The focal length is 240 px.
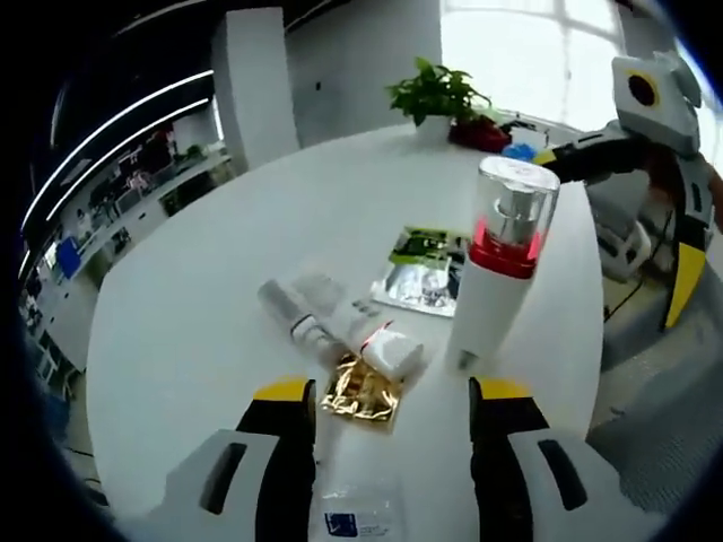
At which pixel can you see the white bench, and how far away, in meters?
(203, 305), 0.267 meters

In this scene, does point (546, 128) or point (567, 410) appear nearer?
point (567, 410)

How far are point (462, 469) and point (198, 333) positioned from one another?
0.32 m

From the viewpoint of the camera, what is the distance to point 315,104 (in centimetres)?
231.2

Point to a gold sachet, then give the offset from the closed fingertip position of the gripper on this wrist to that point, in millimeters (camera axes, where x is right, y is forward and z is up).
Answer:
[362, 392], offset (-16, 56, -43)

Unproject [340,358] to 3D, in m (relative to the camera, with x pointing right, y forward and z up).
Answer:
(-0.040, 0.203, -0.071)

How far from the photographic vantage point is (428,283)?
0.872ft

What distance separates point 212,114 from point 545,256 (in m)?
5.41

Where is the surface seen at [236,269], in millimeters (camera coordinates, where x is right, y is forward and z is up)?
(-230, 320, 14)

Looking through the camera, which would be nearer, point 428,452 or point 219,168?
point 428,452

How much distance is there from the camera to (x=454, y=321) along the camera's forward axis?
155mm

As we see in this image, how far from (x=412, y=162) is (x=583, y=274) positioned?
54.2 centimetres

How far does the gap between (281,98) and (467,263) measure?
9.446 ft

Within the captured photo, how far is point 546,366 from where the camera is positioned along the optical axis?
178 millimetres

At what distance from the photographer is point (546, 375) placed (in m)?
0.17

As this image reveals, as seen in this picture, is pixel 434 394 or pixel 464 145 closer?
pixel 434 394

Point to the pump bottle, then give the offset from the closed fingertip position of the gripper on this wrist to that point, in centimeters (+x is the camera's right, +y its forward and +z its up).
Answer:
[497,265], offset (5.7, -1.8, 5.7)

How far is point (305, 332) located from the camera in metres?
0.20

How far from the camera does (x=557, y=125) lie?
49.66 inches

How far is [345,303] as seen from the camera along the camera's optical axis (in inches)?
8.69
